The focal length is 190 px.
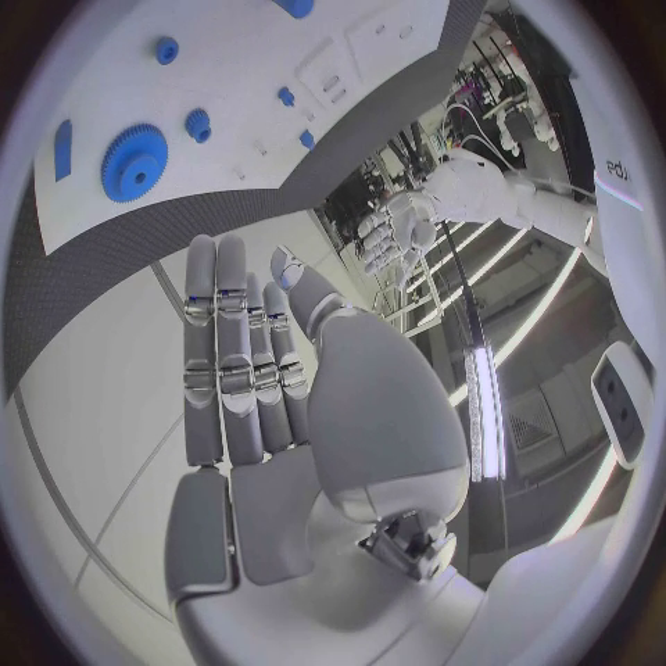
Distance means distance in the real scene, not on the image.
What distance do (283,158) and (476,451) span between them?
790 millimetres

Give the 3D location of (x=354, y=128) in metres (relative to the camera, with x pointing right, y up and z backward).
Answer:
(0.064, 0.373, -0.329)

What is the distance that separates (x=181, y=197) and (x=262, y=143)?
12.8 centimetres

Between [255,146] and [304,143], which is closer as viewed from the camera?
[255,146]

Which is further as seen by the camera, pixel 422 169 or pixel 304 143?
pixel 422 169

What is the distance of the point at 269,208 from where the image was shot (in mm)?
456

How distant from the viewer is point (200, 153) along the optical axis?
0.472 feet

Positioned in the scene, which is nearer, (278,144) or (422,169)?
(278,144)

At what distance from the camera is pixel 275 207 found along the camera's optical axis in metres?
0.475

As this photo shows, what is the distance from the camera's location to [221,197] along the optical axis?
0.829ft

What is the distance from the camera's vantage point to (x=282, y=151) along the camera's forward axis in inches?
10.25

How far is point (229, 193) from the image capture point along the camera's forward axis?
260mm

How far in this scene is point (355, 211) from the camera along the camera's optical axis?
1.866 metres

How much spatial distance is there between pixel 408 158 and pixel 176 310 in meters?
1.215

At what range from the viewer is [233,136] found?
160mm

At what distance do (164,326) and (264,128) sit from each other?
2.888ft

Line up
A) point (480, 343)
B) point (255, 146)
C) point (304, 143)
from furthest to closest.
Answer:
point (480, 343), point (304, 143), point (255, 146)

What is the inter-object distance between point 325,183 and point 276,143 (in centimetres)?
39.5

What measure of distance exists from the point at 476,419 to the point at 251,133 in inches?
30.85

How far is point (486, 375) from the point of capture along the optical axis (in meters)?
0.504

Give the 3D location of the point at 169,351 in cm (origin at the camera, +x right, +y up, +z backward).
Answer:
(-74.9, -7.3, -71.6)

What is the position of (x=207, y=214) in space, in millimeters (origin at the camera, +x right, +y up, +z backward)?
(-205, 163, -261)

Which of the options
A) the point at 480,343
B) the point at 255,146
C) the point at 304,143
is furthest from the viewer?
the point at 480,343
